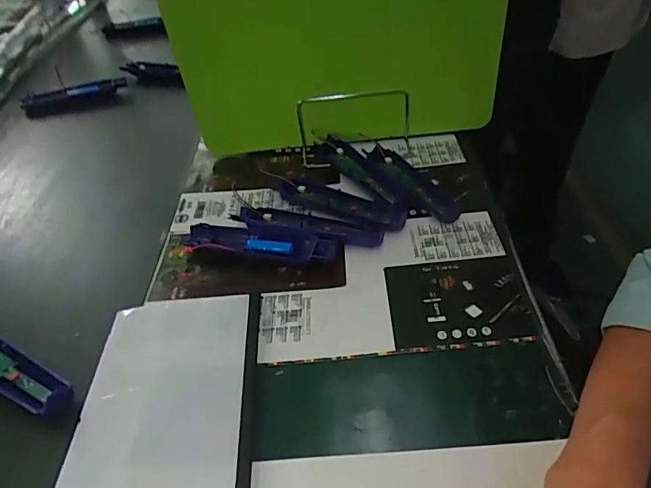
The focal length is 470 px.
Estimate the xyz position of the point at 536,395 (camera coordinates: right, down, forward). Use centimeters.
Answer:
(17.1, 12.3, 37.0)

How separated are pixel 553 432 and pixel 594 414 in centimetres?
5.5

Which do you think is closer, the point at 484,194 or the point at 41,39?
the point at 484,194

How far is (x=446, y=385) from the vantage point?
38.7 centimetres

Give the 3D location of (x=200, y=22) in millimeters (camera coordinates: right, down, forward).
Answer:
(-139, -248, 546)

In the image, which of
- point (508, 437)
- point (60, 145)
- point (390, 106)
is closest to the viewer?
point (508, 437)

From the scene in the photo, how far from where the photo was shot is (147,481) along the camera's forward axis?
0.372 meters

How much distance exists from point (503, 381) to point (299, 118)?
462mm

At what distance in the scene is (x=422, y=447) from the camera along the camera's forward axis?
1.157 ft

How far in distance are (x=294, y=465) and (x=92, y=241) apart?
32.18 inches

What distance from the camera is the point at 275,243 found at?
51.9 cm

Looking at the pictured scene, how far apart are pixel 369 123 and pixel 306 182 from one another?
185mm

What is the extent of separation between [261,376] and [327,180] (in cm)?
28.5

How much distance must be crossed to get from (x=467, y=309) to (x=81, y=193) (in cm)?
83.9

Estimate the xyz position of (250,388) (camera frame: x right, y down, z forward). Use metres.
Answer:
(-0.063, 0.123, 0.411)

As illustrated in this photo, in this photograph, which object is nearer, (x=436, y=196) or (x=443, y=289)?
(x=443, y=289)

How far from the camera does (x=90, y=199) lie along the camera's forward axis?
99.9cm

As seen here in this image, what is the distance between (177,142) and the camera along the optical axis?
1.017 metres

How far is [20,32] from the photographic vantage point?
1054mm

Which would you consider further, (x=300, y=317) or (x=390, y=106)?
(x=390, y=106)

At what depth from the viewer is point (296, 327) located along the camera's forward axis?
45.1 cm

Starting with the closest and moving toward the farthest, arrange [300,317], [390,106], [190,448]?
[190,448], [300,317], [390,106]

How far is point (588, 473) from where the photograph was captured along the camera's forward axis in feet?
0.850
